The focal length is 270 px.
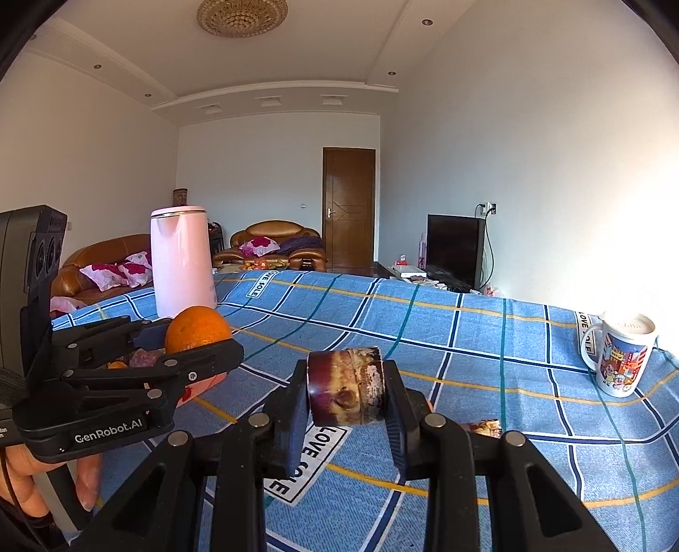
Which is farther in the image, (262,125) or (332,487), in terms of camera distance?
(262,125)

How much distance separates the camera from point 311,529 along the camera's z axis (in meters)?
0.12

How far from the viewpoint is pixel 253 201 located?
421.6 cm

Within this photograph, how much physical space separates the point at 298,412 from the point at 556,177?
146.6 centimetres

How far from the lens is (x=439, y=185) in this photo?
2293mm

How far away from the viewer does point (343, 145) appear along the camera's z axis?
423.5 centimetres

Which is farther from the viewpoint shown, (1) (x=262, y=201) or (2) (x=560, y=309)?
(1) (x=262, y=201)

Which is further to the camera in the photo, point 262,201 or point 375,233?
point 375,233

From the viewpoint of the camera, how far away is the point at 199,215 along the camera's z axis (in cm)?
47.2

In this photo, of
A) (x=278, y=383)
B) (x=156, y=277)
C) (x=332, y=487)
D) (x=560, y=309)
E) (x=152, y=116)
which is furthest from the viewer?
(x=152, y=116)

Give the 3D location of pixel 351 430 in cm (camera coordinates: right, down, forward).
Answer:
(1.1, 13.8, 21.6)

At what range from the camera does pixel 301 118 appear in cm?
402.8

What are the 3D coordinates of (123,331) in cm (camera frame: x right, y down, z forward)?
(-14.7, 3.4, 14.0)

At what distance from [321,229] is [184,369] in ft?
14.65

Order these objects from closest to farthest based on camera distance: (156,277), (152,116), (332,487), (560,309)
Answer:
(332,487) → (560,309) → (156,277) → (152,116)

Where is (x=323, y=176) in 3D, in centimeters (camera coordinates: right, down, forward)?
(-26.2, -164.9, 431.4)

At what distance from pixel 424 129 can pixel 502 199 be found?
151.6 cm

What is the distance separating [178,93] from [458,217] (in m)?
4.00

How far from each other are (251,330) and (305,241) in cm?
342.6

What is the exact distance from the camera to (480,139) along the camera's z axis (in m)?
1.55

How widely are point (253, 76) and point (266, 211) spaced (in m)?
2.20

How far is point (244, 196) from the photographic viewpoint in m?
4.18

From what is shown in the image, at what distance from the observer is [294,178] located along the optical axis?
13.912 feet
